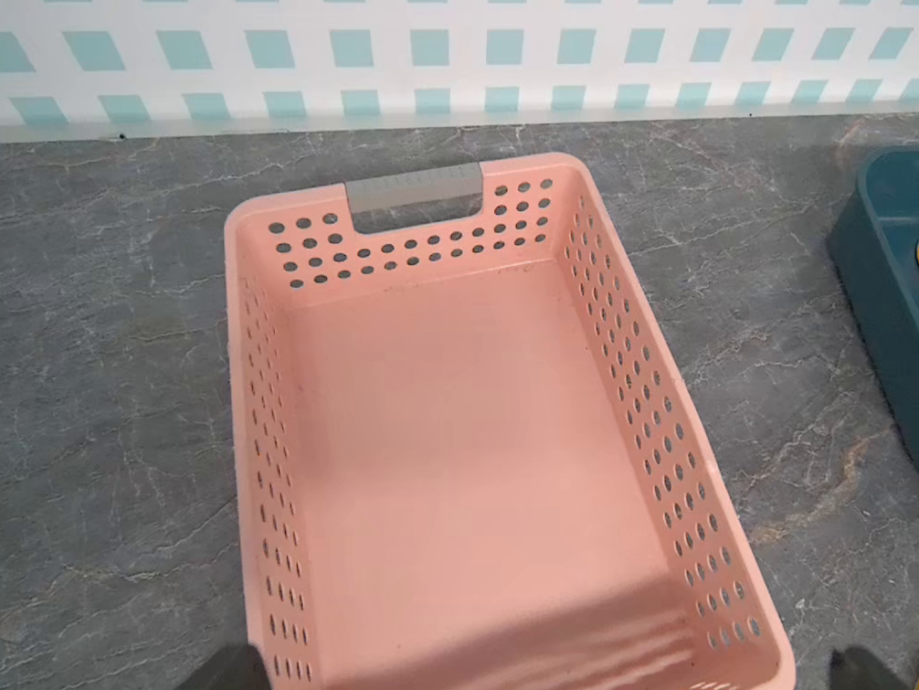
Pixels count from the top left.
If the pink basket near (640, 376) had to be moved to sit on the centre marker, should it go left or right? Left.
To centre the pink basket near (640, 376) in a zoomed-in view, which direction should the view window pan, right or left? Right.
